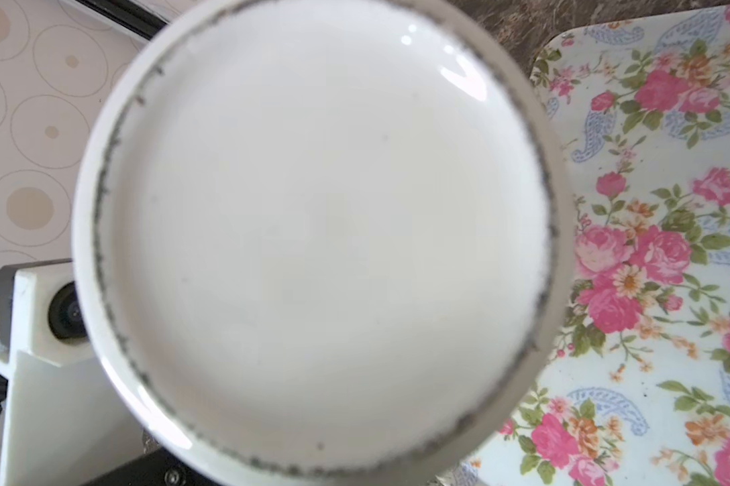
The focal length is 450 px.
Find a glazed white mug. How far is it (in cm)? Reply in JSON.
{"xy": [323, 209], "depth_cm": 6.4}
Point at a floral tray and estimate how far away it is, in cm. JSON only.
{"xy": [726, 466], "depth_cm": 20.7}
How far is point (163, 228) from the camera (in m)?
0.067
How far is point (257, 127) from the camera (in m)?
0.065
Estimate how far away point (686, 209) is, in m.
0.242
